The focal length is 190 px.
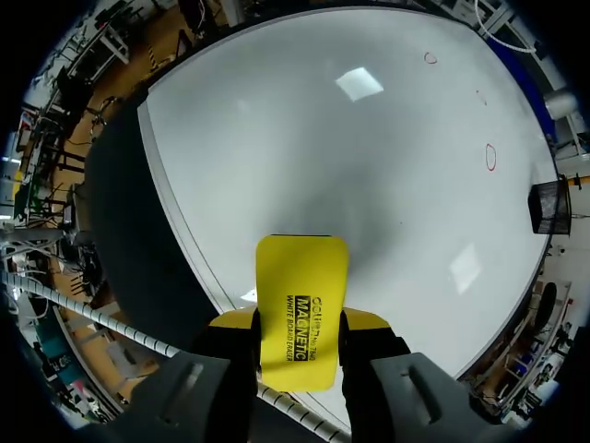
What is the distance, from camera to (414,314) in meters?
0.150

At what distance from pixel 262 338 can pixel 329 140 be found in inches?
5.94

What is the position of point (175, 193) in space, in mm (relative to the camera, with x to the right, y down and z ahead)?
(-115, -30, 152)

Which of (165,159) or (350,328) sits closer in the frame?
(350,328)

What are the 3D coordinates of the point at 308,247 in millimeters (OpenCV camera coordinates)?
(4, 10, 92)

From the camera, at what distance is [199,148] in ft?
0.499

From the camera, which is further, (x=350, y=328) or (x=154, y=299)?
(x=154, y=299)

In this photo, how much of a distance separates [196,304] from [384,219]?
18.4cm

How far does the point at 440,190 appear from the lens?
150mm

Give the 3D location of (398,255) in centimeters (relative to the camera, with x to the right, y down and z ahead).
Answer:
(8.5, 2.5, 15.1)

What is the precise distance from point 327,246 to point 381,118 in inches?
5.48

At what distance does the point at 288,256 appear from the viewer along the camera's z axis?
0.299 feet

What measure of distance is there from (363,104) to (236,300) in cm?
21.1

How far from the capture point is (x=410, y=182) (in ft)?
0.493

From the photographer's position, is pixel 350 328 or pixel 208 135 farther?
pixel 208 135

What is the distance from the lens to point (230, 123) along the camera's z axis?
0.152 meters

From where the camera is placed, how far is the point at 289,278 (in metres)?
0.090

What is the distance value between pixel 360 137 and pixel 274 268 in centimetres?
13.1

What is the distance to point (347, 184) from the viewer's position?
0.151 metres

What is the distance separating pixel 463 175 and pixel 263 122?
0.694ft

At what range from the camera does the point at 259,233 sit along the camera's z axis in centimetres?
15.2
